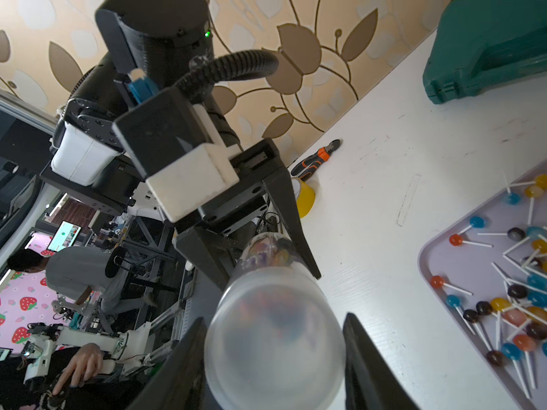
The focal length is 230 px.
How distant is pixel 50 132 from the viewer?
641 mm

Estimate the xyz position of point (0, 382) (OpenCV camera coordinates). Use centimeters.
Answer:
(-85.3, 51.7, 70.1)

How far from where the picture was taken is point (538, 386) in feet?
0.73

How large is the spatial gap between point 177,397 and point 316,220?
0.47 meters

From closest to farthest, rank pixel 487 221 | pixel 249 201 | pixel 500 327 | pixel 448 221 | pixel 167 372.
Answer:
pixel 167 372, pixel 249 201, pixel 500 327, pixel 487 221, pixel 448 221

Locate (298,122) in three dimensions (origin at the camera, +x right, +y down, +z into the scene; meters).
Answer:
(0.077, -0.234, 0.695)

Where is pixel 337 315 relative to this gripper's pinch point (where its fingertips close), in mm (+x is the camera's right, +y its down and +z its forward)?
(110, 126, 302)

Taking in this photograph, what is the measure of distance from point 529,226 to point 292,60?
541 millimetres

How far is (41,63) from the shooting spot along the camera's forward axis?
0.55 meters

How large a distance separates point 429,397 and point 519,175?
26.9cm

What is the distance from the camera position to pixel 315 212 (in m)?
0.53

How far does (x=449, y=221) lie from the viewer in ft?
1.07

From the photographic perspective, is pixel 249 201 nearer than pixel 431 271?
Yes

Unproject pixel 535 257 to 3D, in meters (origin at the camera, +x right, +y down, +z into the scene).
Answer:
(0.275, 0.052, 0.251)

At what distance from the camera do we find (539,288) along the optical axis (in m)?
0.24

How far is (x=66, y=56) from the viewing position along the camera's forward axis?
1.779 ft

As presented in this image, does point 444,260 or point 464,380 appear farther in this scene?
point 444,260

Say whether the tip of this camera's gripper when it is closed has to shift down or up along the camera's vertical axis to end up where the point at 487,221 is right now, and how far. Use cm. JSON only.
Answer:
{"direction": "up", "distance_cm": 3.0}

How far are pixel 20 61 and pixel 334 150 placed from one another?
0.80 m

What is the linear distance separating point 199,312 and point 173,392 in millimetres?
787

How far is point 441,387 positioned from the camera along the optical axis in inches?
10.67

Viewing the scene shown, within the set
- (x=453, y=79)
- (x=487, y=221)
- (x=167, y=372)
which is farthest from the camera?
(x=453, y=79)

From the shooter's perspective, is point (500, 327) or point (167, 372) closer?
point (167, 372)

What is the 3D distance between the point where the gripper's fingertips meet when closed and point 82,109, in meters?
0.25

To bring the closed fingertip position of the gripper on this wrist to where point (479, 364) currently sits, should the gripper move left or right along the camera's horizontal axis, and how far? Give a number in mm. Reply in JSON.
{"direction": "right", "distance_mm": 223}

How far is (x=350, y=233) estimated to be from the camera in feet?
1.45

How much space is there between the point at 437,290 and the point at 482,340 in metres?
0.06
